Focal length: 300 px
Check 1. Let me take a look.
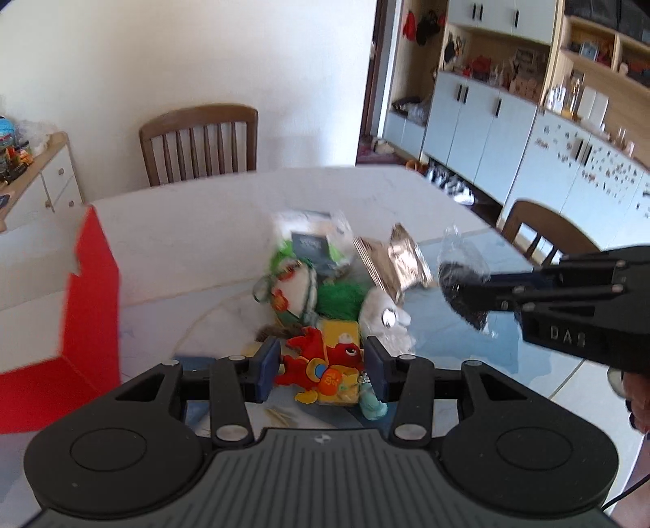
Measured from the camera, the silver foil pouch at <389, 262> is 0.34 metres away.
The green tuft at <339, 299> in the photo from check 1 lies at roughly 0.32 metres from the camera.
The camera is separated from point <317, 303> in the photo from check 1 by 0.32 metres.
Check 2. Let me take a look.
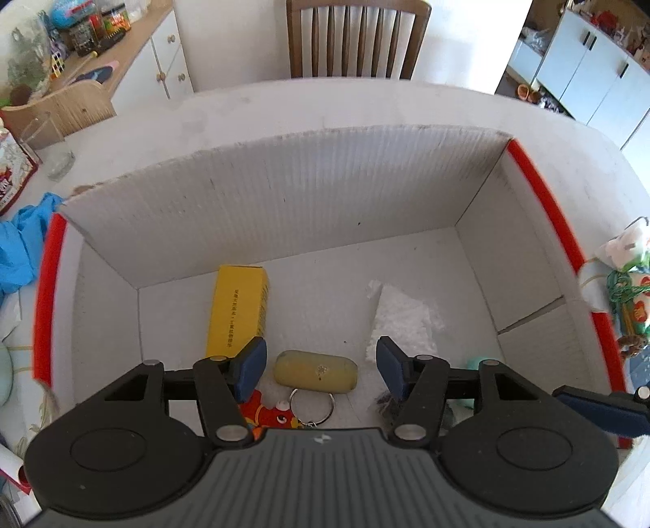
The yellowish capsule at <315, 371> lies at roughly 0.18 metres from the camera.
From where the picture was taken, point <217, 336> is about 0.17 metres away.
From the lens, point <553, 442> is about 0.04 metres away.
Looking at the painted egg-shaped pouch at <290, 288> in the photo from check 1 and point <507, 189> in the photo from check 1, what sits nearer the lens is the painted egg-shaped pouch at <290, 288> in the photo from check 1.
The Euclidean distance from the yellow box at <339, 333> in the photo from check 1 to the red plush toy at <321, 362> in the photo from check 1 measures 0.11 metres.
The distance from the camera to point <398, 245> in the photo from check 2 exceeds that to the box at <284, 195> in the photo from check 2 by 0.07 metres.
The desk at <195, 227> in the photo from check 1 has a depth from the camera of 0.43 metres.
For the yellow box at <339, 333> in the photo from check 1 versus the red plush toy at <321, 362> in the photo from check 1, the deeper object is the yellow box.
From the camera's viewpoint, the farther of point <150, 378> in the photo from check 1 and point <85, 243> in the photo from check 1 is point <85, 243> in the photo from check 1.
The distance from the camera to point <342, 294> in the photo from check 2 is 0.22 metres.
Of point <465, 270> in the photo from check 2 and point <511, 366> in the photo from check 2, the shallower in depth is point <511, 366> in the photo from check 2.
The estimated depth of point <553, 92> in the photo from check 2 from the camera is 1.61 metres.
